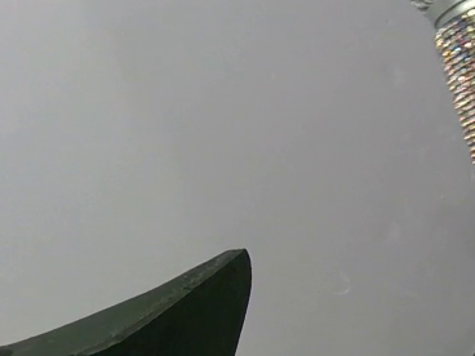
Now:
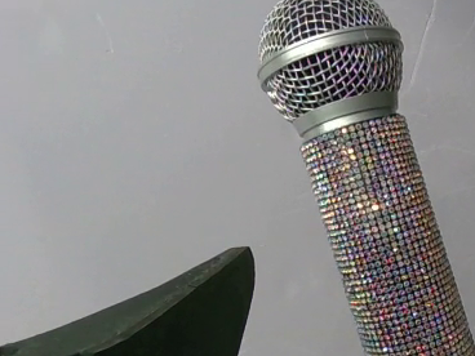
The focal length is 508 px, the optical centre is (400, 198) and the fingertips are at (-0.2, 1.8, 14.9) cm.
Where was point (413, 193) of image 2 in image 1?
out of view
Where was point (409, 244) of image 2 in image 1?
out of view
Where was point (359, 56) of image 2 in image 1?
out of view
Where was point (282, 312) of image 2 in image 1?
[382, 253]
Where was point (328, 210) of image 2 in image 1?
[464, 96]
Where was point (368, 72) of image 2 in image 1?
out of view
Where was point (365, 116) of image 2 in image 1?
out of view
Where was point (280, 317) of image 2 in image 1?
[381, 258]
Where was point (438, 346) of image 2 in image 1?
out of view
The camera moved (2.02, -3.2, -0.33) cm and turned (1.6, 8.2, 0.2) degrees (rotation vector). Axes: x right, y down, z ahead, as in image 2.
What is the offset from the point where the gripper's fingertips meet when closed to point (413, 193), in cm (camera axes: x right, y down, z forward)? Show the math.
In image 1: out of view, so can't triangulate
Estimated depth ≈ 16.5 cm
Right of the camera = (x - centre x) · depth / focal length = (413 - 400) · 16.5 / 508 = 0.4 cm
Down from the camera = (y - centre y) · depth / focal length = (193 - 198) · 16.5 / 508 = -0.2 cm
From the fingertips = (right, down, depth) - fingertips = (0.4, -0.2, 16.5) - (-0.2, 1.8, 14.9) = (0.6, -2.0, 1.6) cm
Would closing now pinch that exact spot? no
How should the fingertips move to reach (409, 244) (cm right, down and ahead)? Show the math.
In image 1: out of view, so can't triangulate
Estimated depth ≈ 16.2 cm
Right of the camera = (x - centre x) · depth / focal length = (409 - 400) · 16.2 / 508 = 0.3 cm
Down from the camera = (y - centre y) · depth / focal length = (244 - 198) · 16.2 / 508 = 1.5 cm
From the fingertips = (right, down, depth) - fingertips = (0.3, 1.5, 16.2) - (-0.2, 1.8, 14.9) = (0.5, -0.3, 1.3) cm
Would closing now pinch that exact spot? maybe
